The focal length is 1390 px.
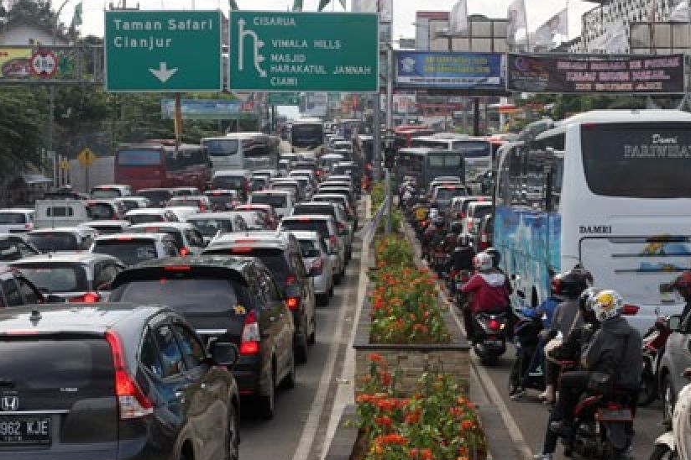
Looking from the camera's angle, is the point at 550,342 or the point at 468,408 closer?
the point at 468,408

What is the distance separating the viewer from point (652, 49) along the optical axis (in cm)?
4893

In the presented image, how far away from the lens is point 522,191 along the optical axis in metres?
23.1

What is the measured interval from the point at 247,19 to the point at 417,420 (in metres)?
30.7

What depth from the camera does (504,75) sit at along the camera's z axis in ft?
149

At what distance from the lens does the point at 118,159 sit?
218 feet

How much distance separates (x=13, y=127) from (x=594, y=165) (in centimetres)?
4558

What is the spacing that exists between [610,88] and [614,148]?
27.2 metres

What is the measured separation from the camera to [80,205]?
1578 inches

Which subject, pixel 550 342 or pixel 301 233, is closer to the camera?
pixel 550 342

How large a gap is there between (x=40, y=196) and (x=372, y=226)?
89.6 ft

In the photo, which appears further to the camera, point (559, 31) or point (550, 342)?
point (559, 31)

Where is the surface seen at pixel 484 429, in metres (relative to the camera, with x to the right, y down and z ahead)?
(1.19, 1.71, 11.91)

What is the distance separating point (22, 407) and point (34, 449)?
25 cm

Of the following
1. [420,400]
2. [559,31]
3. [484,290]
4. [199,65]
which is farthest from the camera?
[559,31]

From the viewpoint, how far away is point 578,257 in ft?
56.4

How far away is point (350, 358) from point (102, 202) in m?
24.6

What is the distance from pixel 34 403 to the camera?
26.0 feet

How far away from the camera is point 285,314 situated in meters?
16.0

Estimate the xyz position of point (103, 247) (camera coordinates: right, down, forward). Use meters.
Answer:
(-3.94, 0.28, 22.91)

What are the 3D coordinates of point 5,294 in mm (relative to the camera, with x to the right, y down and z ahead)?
(-3425, 646, 14217)

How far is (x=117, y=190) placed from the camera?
53.7 meters

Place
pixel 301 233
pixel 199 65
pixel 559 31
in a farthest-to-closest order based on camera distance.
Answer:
pixel 559 31, pixel 199 65, pixel 301 233
